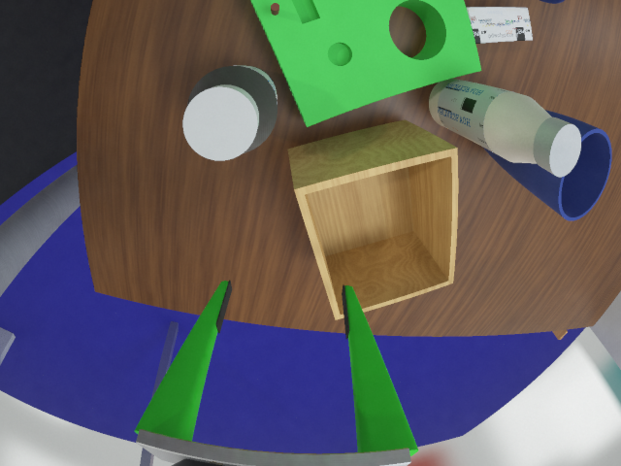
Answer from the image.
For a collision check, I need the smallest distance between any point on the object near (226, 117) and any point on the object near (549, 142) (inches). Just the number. 4.8
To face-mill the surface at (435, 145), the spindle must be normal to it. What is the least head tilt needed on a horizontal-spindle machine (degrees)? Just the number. 0
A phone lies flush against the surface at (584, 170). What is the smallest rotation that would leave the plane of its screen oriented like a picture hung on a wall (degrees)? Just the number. 1
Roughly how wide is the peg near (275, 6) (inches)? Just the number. 0.2
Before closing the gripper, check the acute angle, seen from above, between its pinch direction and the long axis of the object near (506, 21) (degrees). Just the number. 19
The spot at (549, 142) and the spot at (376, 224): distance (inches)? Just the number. 6.8
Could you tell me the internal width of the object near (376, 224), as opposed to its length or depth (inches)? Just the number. 3.5
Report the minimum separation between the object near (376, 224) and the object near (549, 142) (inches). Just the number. 0.9
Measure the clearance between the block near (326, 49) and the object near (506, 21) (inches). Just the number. 0.3
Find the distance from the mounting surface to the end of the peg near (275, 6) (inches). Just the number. 0.7
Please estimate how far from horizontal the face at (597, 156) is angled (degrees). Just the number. 90
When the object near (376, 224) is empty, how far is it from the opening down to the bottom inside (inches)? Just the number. 2.9
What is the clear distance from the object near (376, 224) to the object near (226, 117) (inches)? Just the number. 1.2
